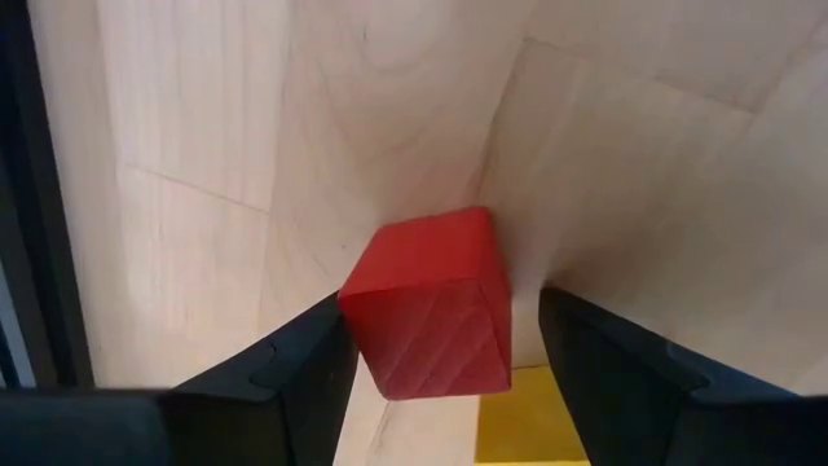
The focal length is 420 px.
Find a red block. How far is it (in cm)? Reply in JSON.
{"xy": [423, 293], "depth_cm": 8.1}
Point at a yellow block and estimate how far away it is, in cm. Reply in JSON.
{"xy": [527, 435], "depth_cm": 10.2}
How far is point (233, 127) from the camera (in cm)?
9.8
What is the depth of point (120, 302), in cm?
13.6
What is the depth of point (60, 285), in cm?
13.3
